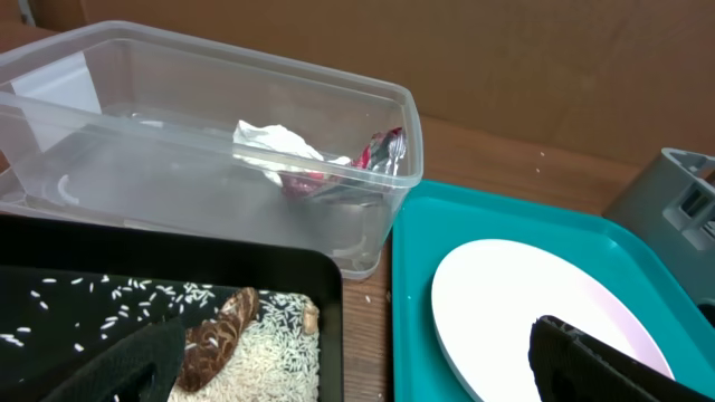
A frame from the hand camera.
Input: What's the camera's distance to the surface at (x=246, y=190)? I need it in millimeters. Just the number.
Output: 257
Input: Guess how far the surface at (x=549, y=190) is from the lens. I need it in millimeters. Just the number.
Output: 503
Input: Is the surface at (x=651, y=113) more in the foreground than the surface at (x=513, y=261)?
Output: No
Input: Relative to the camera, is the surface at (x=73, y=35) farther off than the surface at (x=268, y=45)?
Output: No
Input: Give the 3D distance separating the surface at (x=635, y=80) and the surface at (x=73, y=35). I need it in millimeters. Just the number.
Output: 716
